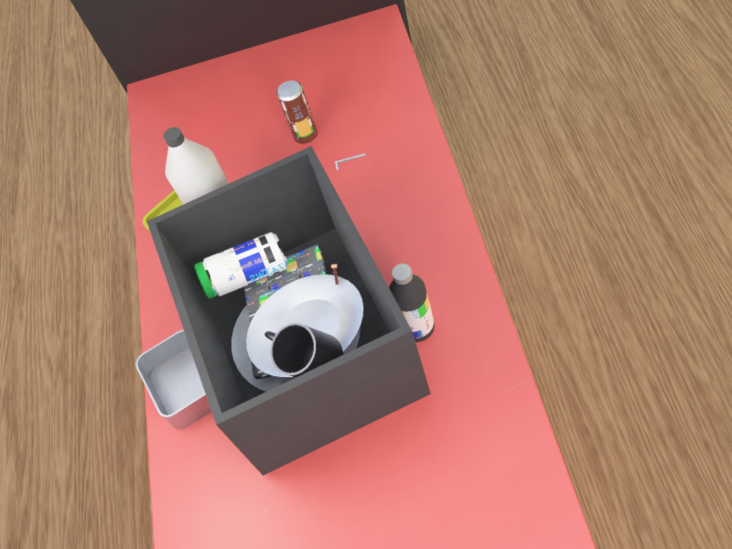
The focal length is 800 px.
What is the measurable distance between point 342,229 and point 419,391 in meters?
0.297

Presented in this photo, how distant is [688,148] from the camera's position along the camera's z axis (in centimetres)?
250.5

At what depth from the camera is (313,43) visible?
5.940ft

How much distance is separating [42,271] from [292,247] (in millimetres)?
1559

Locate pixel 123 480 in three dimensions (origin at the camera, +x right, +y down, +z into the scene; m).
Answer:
(-0.682, 0.582, 2.267)

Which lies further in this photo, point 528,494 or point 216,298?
point 216,298

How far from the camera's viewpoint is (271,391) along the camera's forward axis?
1.116 metres

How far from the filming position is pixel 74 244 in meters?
2.773

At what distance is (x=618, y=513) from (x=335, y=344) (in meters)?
1.139

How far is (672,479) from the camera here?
1.990 meters

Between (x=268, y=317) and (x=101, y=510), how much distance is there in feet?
3.996

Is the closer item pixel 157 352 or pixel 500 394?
pixel 500 394

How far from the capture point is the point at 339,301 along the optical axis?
1.302 meters

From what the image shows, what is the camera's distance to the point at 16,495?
2.305 metres

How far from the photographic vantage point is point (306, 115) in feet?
5.216

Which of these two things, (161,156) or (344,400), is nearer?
(344,400)

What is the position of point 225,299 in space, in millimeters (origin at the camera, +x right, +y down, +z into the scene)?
(-258, 46, 1479)

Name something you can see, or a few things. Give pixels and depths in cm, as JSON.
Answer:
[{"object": "plate", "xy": [306, 308], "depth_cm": 132.2}, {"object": "mug", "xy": [300, 349], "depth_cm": 122.1}, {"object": "can", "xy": [296, 112], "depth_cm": 157.0}, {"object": "bottle", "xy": [413, 301], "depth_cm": 125.6}]
